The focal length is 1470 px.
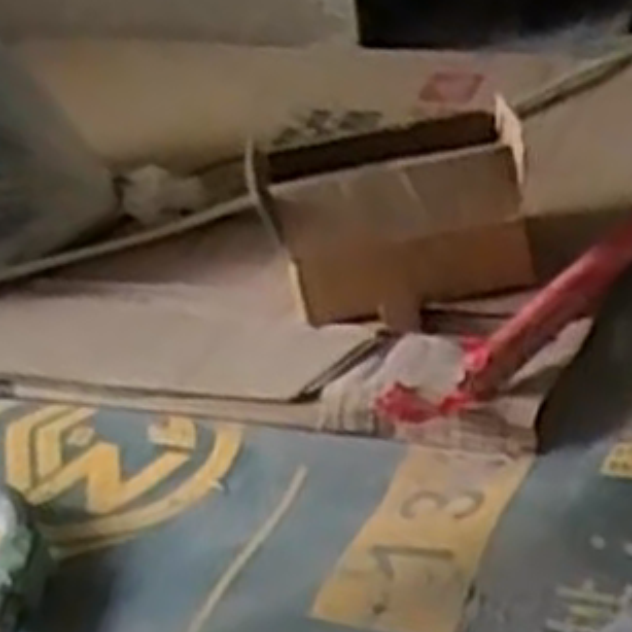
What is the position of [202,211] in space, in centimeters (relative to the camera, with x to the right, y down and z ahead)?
(-6.9, -6.5, 93.0)

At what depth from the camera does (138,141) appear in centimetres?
104.1

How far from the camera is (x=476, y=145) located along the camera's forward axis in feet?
2.642

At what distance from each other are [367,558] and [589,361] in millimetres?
183

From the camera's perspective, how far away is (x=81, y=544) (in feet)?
2.393

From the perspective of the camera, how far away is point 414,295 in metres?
0.808

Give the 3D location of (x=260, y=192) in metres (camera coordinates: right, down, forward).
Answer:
(-0.029, -0.066, 0.798)

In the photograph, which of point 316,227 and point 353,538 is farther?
point 316,227

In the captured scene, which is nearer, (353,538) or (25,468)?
(353,538)

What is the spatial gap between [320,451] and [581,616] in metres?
0.175

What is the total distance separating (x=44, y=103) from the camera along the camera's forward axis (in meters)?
0.921

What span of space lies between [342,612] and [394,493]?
82 millimetres

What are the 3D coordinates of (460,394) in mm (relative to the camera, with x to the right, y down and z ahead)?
(71, 39, 721)

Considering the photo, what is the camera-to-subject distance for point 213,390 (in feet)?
2.560

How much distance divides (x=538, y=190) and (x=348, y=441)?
0.255 meters

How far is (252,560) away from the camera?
67.9 cm

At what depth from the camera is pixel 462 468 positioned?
72.0cm

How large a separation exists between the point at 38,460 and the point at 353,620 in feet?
0.729

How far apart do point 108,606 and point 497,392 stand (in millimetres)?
211

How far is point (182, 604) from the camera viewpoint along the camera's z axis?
682 mm
